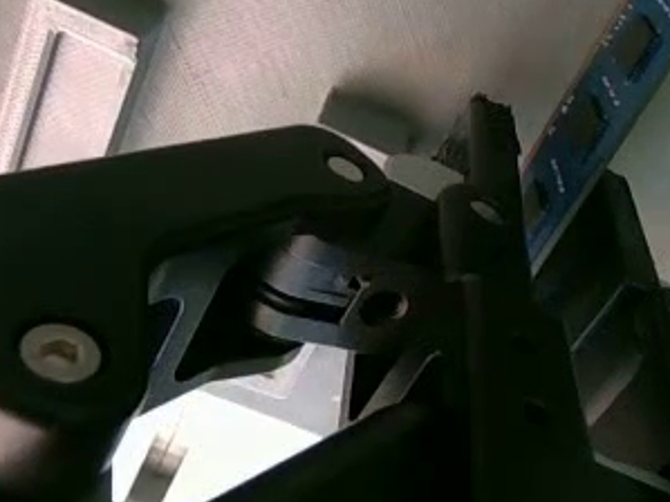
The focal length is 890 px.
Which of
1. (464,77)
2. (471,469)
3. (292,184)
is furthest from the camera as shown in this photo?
(464,77)

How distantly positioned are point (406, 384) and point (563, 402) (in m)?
0.022

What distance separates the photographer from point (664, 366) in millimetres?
110

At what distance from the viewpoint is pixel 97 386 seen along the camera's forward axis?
0.246 feet

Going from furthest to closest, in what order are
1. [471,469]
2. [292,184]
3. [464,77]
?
1. [464,77]
2. [292,184]
3. [471,469]

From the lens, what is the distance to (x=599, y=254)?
13.5 centimetres

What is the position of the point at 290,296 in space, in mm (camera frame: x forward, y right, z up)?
(113, -5, -6)

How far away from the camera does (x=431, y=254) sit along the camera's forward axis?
121 millimetres

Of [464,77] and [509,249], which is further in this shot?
[464,77]

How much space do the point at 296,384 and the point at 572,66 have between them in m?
0.088

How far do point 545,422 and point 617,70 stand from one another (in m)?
0.070

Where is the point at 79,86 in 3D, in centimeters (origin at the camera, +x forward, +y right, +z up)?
(15.3, -4.1, 2.7)

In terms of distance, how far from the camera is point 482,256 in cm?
11.1

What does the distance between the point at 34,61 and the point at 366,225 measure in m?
0.068

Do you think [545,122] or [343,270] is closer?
[343,270]

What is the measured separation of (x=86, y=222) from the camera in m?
0.091

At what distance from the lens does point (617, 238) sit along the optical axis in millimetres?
132

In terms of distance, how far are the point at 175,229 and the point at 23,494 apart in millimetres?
30

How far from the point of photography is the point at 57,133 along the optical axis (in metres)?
0.159

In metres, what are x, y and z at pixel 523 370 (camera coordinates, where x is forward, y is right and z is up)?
(0.091, 0.020, -0.012)

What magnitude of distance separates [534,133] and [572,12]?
0.023m

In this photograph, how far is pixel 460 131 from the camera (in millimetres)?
153
